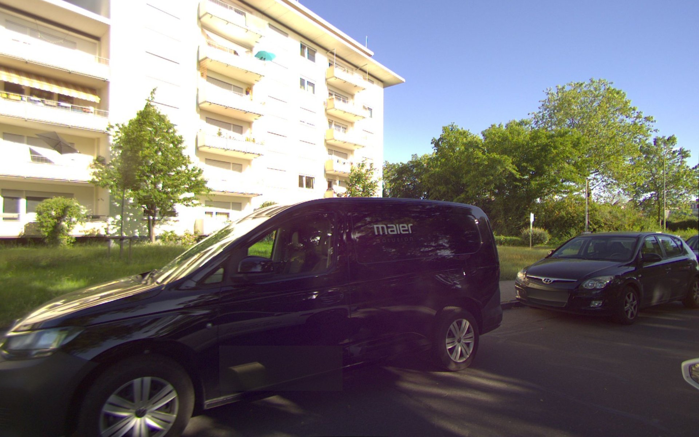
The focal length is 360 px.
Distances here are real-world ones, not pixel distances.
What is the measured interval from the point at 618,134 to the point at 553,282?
35.7 meters

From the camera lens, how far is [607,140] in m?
30.7

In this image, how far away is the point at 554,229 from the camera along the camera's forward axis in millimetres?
30174

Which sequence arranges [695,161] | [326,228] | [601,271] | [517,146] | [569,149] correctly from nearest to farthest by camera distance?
[326,228]
[601,271]
[569,149]
[517,146]
[695,161]

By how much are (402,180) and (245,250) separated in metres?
43.0

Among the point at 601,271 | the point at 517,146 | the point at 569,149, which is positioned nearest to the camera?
the point at 601,271

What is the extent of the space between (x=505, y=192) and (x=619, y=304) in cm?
2947

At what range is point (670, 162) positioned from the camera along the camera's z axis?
1567 inches

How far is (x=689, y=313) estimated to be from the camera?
20.4 ft

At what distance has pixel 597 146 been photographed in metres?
32.8

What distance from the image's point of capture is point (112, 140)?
65.4 ft

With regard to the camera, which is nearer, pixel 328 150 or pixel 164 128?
pixel 164 128

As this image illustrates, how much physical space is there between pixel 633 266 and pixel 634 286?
32 centimetres

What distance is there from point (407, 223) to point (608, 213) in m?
31.5

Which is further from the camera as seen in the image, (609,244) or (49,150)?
(49,150)

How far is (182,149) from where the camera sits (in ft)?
62.5

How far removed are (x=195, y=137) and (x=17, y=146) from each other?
8.81m

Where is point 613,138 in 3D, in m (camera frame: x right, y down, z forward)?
(22.31, -6.76, 30.55)

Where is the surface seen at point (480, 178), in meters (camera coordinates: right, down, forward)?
(11.23, -3.59, 31.48)

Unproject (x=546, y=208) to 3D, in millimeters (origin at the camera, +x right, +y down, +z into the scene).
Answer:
(17685, -1128, 32591)

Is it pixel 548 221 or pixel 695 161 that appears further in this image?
pixel 695 161

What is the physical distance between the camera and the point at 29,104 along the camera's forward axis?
17563 millimetres

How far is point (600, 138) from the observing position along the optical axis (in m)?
32.2
